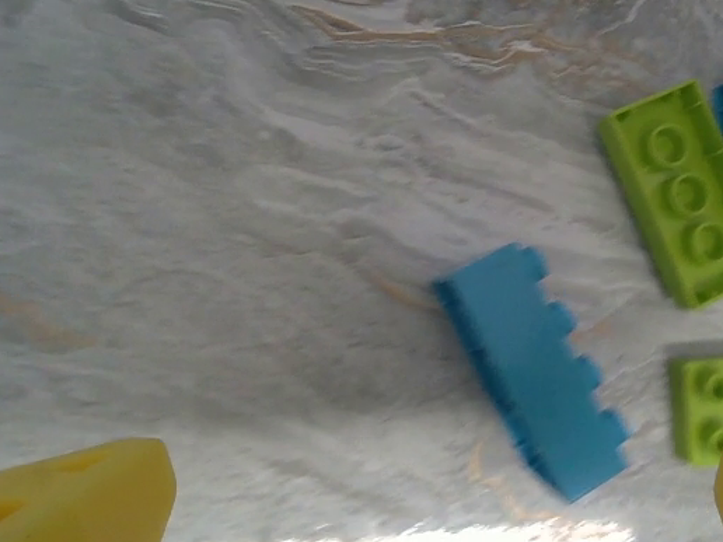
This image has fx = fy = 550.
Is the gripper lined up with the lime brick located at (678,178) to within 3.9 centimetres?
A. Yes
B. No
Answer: B. No
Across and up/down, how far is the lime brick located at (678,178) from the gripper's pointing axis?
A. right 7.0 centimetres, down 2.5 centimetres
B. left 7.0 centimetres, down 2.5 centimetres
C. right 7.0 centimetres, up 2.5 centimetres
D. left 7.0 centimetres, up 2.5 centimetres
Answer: C. right 7.0 centimetres, up 2.5 centimetres
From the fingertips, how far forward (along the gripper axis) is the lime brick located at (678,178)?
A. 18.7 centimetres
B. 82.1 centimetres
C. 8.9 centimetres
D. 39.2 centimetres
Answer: C. 8.9 centimetres
